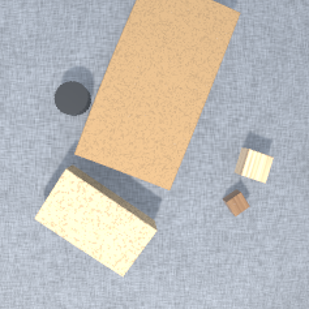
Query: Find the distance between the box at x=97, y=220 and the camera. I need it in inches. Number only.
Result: 14.1
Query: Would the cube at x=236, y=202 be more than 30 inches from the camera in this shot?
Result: Nope
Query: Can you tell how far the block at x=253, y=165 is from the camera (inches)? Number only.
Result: 14.9
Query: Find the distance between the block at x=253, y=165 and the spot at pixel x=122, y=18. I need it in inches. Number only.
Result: 8.5
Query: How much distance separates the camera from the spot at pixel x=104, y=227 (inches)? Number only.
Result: 14.1
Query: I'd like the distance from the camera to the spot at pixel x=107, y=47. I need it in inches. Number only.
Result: 15.4
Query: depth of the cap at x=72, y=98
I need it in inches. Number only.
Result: 14.3
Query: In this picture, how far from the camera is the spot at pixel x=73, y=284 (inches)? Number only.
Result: 15.9
